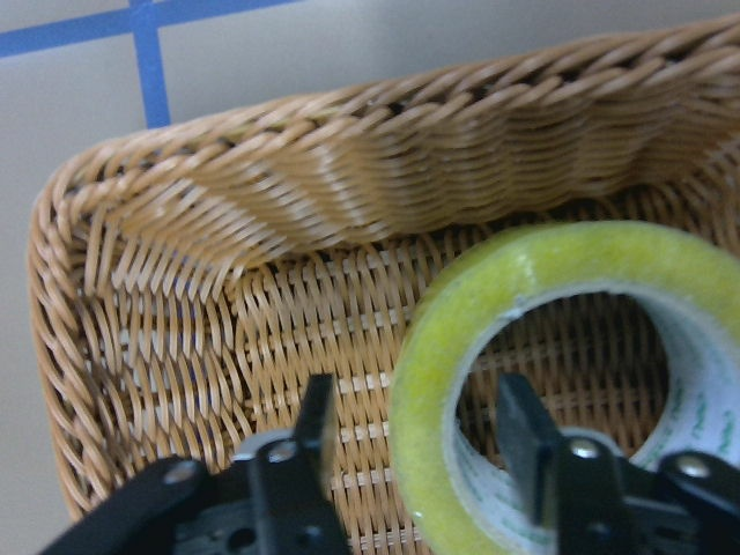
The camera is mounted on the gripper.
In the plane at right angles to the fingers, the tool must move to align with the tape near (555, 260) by 3.5 centimetres right and 4.5 centimetres up.
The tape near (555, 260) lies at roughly 14.2 centimetres from the camera.
